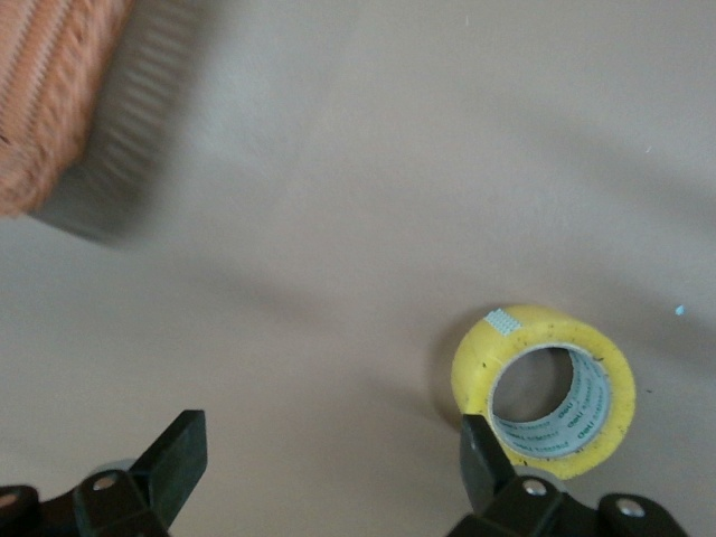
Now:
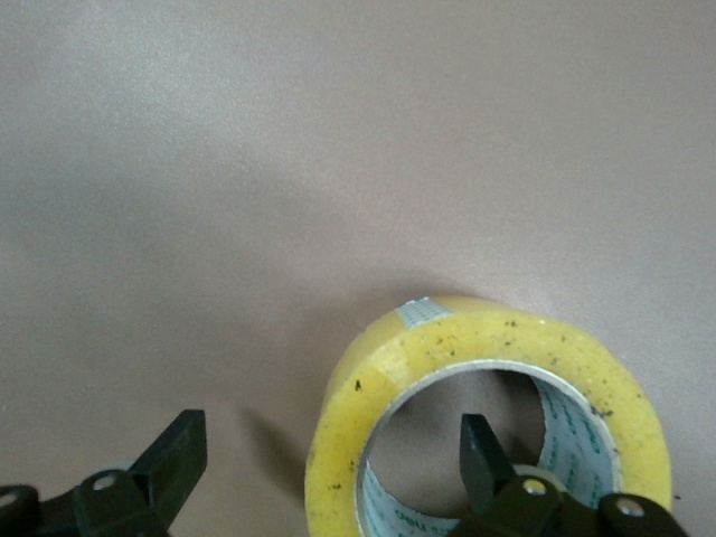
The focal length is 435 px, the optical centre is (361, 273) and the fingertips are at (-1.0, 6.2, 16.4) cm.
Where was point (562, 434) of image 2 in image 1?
[582, 369]
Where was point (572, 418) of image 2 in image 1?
[585, 362]
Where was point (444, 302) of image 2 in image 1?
[514, 314]
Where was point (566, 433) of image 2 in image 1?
[584, 369]
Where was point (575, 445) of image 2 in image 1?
[589, 374]
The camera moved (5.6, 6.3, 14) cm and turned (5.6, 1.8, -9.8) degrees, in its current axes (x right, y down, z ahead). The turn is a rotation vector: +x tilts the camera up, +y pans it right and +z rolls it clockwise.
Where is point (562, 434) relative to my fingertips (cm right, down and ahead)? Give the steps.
Match in image 1: (582, 369)
Lens distortion: small, but the parallax is too slight for a reliable depth
Estimated depth ≈ 15.9 cm
Right of the camera = (x − centre x) × depth / focal length = (562 − 361) × 15.9 / 435 = 7.3 cm
Down from the camera = (y − centre y) × depth / focal length = (434 − 273) × 15.9 / 435 = 5.9 cm
From the fingertips = (right, down, depth) − fingertips = (7.3, 5.9, 15.9) − (-1.0, 6.2, 16.4) = (8.3, -0.3, -0.5) cm
Between the fingers? no
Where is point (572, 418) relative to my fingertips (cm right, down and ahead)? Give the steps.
Match in image 1: (585, 362)
Lens distortion: small
Without the rotation = (585, 362) rotated by (-5.6, -1.8, 9.8) degrees = (552, 442)
Disparity in y = 442 − 418 = 24 px
Pixels from centre = 442 − 273 = 169 px
Depth = (focal length × move down − pixels from centre × move ahead) / disparity = (435 × 6.3 − 169 × 14) / 24 = (2740.5 − 2366) / 24 = 374.5 / 24 = 15.6 cm
Right of the camera = (x − centre x) × depth / focal length = (572 − 361) × 15.6 / 435 = 7.6 cm
Down from the camera = (y − centre y) × depth / focal length = (418 − 273) × 15.6 / 435 = 5.2 cm
From the fingertips = (right, down, depth) − fingertips = (7.6, 5.2, 15.6) − (-1.0, 6.2, 16.4) = (8.6, -1.0, -0.8) cm
Between the fingers? no
